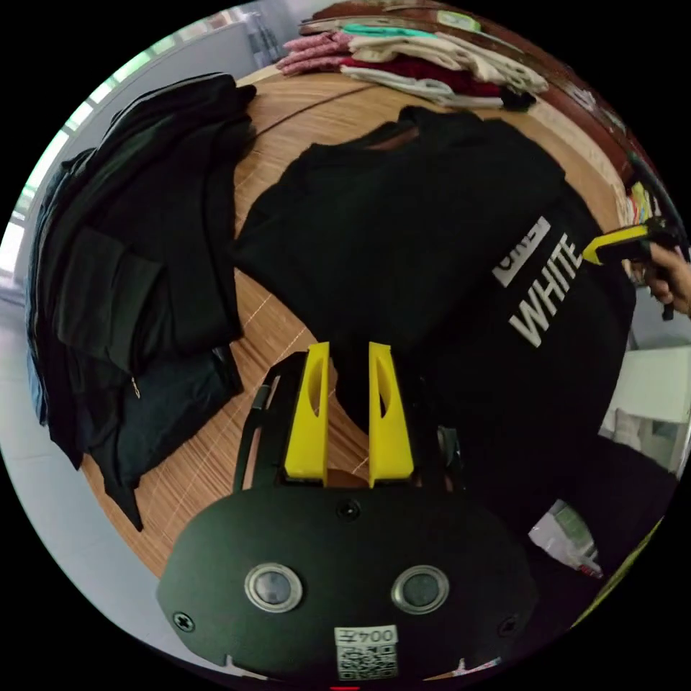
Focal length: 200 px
Query: Is the surface at 522,309 farther from the camera than the surface at 220,424, or is it the other way around?
Result: The surface at 220,424.
Query: Between the surface at 522,309 and the surface at 181,462, how far is it?
Result: Roughly 47.9 cm.
Query: depth of the surface at 181,462
Result: Roughly 20.8 cm.
Query: Estimate depth: the surface at 335,439.
Result: Roughly 18.9 cm.
Query: I'd like the distance from the camera to the surface at 228,313.
Result: Roughly 19.5 cm.
Query: Tell me the distance from the viewpoint to the surface at 214,295.
Result: Roughly 18.9 cm.
Query: Check whether the distance from the camera to the surface at 283,348 is below 50 cm.
Result: Yep.
